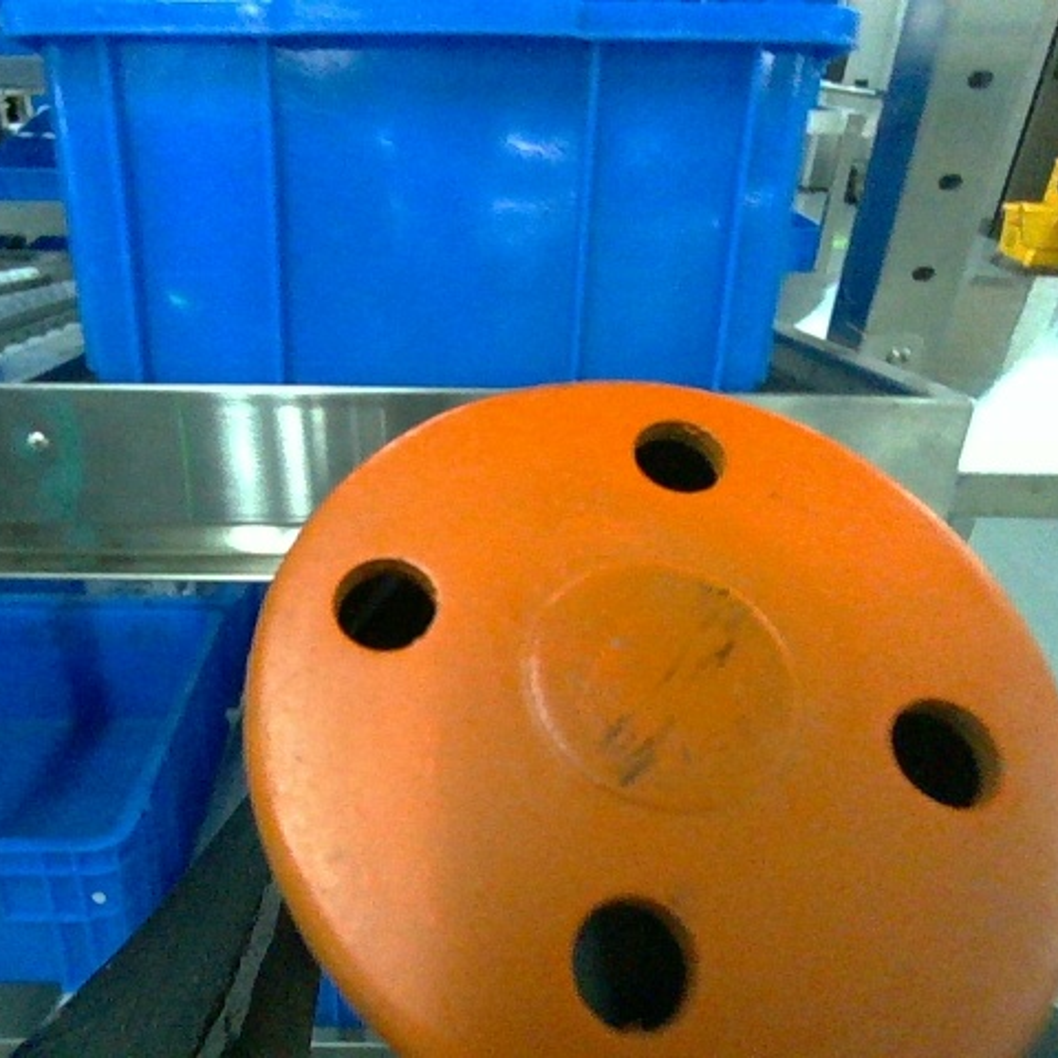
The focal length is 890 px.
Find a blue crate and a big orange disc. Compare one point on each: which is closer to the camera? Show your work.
Blue crate: at (355, 192), depth: about 37.3 cm
Big orange disc: at (660, 743), depth: about 7.6 cm
Comparison: 7.6 < 37.3
Answer: big orange disc
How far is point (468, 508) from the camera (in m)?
0.087
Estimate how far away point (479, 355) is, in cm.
40.3
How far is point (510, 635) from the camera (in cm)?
8.0
